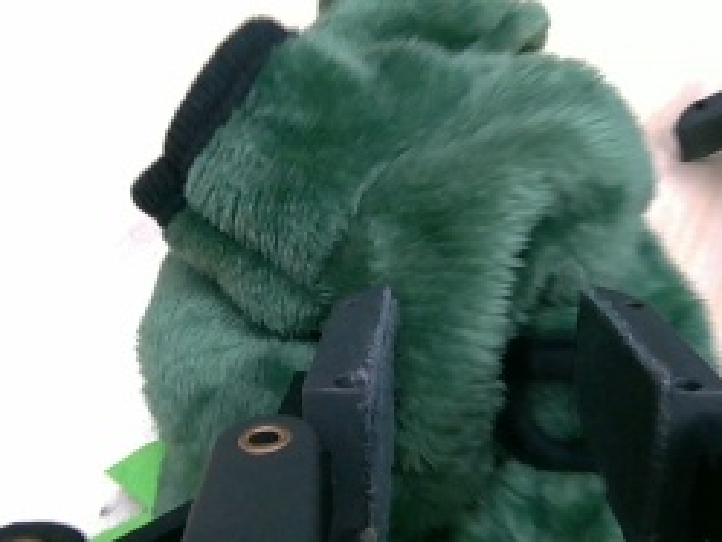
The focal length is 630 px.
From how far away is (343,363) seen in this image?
78 millimetres

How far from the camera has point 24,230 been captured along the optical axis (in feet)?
0.576

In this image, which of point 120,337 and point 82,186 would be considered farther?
point 82,186

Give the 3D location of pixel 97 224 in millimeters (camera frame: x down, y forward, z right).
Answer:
(-12, 179, -70)

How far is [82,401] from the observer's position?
0.155 metres

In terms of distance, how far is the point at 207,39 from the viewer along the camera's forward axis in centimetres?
22.1

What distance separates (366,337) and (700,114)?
186 mm

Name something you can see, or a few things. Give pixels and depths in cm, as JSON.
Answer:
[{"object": "black cuff", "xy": [195, 117], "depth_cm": 13.2}]

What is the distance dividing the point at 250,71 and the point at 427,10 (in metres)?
0.044

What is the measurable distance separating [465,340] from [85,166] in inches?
5.30

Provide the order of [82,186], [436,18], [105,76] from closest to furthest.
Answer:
[436,18] < [82,186] < [105,76]

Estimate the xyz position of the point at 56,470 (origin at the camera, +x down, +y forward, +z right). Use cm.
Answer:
(4.5, 14.7, -6.8)

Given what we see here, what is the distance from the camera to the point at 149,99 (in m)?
0.204

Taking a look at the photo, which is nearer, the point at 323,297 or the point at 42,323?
the point at 323,297

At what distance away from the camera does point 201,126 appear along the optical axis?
132 mm

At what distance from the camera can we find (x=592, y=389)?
9.2 cm

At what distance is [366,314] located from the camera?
0.300 ft

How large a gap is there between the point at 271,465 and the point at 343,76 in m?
0.089
